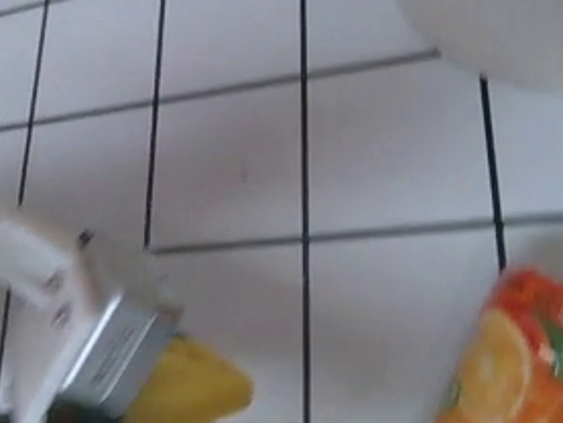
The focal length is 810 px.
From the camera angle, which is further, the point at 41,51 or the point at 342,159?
the point at 41,51

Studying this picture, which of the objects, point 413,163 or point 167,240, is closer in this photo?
point 413,163

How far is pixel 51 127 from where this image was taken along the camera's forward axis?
1.760 ft

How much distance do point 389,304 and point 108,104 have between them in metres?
0.229

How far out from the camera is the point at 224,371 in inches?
13.77

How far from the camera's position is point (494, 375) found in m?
0.341

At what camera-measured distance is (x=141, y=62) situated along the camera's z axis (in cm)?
52.6

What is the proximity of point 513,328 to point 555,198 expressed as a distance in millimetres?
95

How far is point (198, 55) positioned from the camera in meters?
0.511

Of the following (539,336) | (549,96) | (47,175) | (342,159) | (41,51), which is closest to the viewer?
(539,336)

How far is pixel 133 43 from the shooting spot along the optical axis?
53.3 centimetres

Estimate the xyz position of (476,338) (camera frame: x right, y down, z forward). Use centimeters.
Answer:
(8.1, 5.3, 35.7)

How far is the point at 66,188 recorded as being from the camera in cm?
51.5

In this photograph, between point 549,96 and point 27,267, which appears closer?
point 27,267

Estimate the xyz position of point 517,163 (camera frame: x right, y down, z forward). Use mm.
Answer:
(117, -25, 423)

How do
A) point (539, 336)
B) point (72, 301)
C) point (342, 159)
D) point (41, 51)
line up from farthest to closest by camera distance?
point (41, 51) > point (342, 159) > point (539, 336) > point (72, 301)

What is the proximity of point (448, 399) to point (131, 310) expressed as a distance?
174 millimetres

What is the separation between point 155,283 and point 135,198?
0.254 m

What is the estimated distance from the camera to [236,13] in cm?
51.1

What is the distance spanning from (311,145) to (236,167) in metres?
0.047

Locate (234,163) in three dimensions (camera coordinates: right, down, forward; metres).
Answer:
(-0.029, -0.029, 0.478)

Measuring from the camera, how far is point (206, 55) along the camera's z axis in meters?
0.509

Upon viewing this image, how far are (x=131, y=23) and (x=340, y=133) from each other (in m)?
0.179
